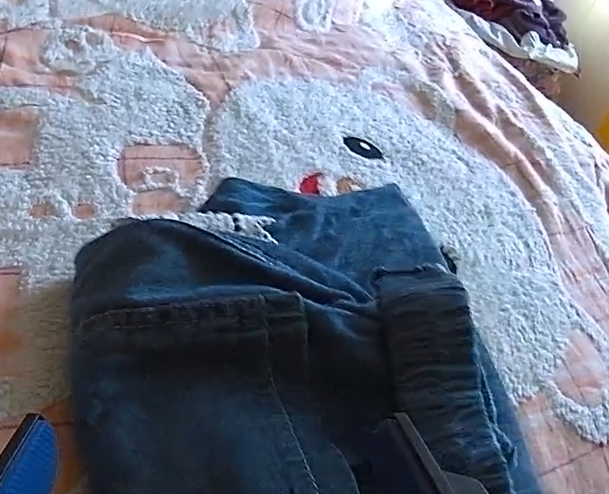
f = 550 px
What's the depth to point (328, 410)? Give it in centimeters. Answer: 18.0 cm
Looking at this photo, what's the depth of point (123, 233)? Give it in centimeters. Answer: 20.0 cm
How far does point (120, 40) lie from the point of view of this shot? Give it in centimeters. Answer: 37.7 cm
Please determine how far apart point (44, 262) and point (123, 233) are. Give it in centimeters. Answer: 5.3 cm
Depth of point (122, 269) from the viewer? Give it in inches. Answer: 7.5 in
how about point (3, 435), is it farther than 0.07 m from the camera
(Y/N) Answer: Y
